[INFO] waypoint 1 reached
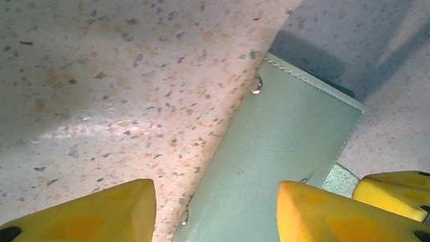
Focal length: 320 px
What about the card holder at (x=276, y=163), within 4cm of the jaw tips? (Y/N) N.
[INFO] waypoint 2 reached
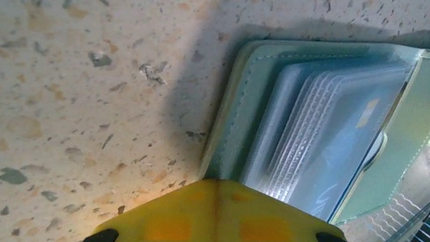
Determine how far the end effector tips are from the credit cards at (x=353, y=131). Around 5.1cm.
